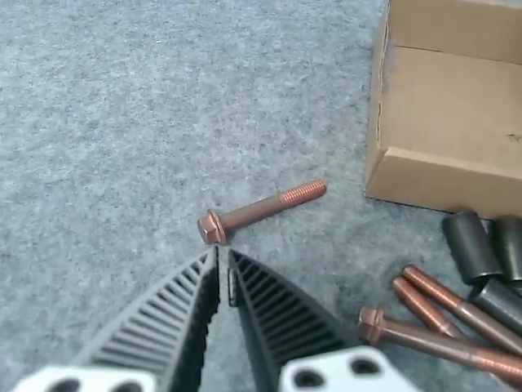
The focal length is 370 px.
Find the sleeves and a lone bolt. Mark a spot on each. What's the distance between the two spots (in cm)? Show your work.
Sleeves: pixel (481, 249), depth ≈ 17.6 cm
Lone bolt: pixel (257, 211), depth ≈ 19.2 cm
Gap across the image ≈ 10.7 cm
Depth gap = 19.2 - 17.6 = 1.6 cm
Distance = √(gap across the image² + depth gap²) = √(10.7² + 1.6²) = 10.8 cm
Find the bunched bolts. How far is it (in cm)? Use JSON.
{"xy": [426, 308], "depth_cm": 16.7}
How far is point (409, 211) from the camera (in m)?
0.202
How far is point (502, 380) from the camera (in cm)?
15.7
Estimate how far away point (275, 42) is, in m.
0.270
